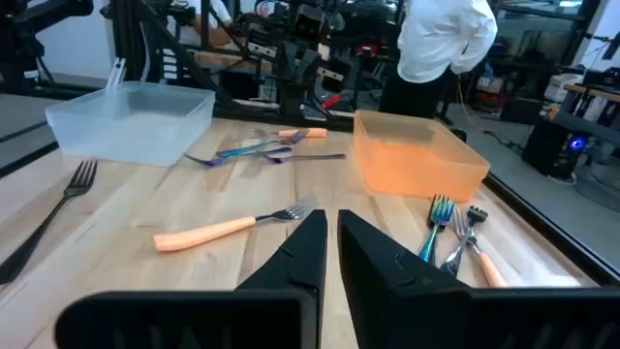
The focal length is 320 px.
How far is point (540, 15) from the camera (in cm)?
367.2
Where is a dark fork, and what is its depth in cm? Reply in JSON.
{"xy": [82, 179], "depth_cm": 37.9}
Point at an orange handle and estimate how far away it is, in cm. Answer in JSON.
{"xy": [177, 241], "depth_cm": 29.7}
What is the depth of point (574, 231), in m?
2.051
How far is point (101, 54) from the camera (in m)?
3.253
